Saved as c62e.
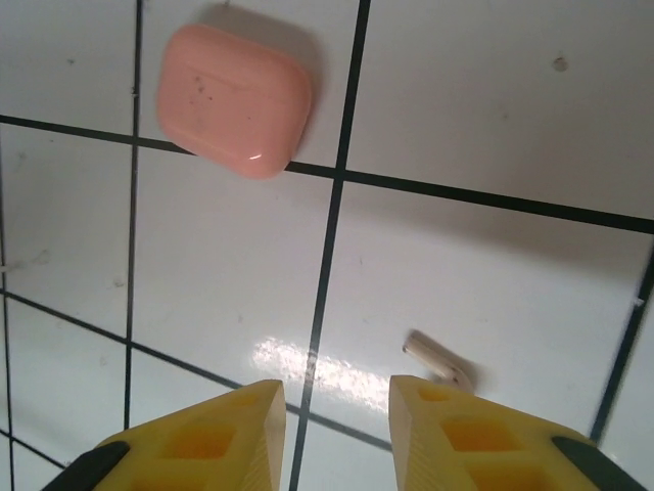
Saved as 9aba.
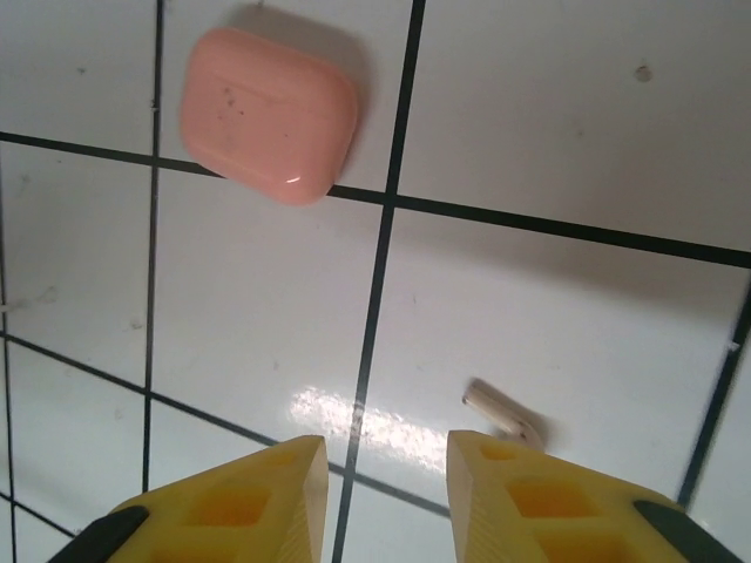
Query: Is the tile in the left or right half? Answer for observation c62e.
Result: left
